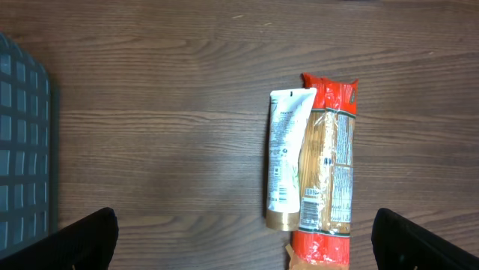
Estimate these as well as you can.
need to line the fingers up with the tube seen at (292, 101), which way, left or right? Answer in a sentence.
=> To center on the tube seen at (292, 101), the arm must translate right.
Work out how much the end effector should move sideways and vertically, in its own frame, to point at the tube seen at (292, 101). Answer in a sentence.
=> Aligning the claw with the tube seen at (292, 101) in the tool frame takes 7.8 cm to the right and 4.5 cm down.
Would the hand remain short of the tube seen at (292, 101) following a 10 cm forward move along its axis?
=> yes
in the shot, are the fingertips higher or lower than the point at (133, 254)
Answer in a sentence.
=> The fingertips are higher in the shot.
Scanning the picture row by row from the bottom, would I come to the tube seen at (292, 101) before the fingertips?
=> No.
